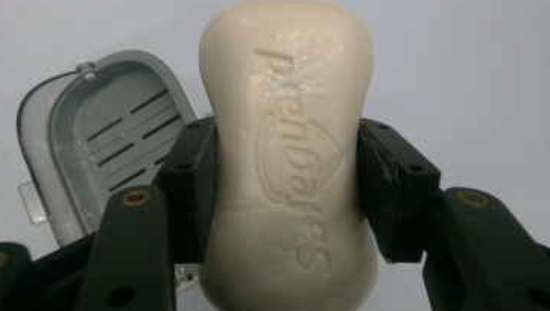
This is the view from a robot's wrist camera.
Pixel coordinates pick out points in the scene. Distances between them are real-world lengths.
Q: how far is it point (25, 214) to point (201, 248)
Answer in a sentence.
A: The direct distance between point (25, 214) and point (201, 248) works out to 0.182 metres.
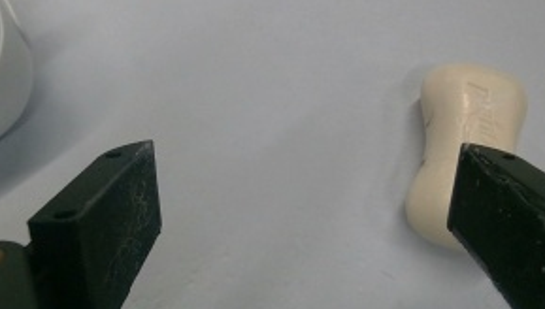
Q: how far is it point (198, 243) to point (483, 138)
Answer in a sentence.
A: The direct distance between point (198, 243) and point (483, 138) works out to 0.136 metres.
